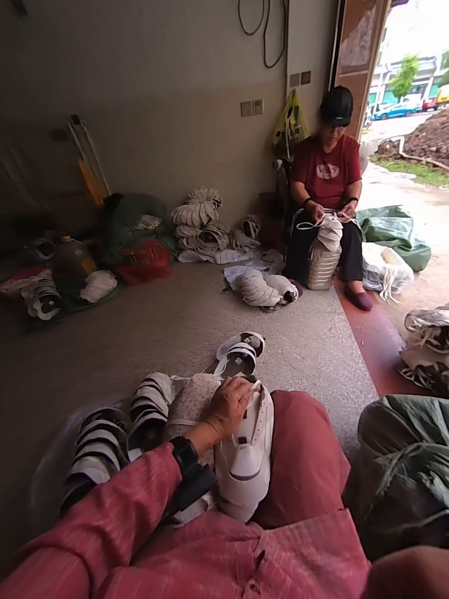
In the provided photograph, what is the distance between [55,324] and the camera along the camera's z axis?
137.3cm

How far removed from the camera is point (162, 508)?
0.33 metres

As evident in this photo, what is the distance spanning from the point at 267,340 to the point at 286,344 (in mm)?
100

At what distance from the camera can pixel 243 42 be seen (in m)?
1.56

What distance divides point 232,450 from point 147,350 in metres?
0.88

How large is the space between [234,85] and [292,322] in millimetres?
1935

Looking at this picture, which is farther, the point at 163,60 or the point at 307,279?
the point at 163,60

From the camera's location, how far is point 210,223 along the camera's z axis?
6.486 feet

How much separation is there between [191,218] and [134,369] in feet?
4.07

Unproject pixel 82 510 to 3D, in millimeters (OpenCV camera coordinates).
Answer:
(-170, 253, 269)

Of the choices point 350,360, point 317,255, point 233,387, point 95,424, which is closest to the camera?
point 233,387

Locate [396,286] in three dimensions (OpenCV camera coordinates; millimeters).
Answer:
(1063, -78, 1390)

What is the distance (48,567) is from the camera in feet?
0.70

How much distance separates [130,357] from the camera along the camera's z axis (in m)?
1.16

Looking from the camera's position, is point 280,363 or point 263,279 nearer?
point 280,363

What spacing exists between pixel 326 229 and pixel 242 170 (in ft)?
4.80

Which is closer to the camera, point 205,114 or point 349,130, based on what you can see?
point 349,130

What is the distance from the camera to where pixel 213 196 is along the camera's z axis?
75.02 inches

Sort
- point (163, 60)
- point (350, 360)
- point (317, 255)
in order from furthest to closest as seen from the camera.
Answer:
point (163, 60)
point (317, 255)
point (350, 360)

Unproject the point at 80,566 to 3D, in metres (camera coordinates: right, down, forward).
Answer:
(-0.143, 0.265, 0.223)

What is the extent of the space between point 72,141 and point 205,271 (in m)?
1.49

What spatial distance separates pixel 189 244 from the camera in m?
1.93

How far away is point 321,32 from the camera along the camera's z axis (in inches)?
54.66
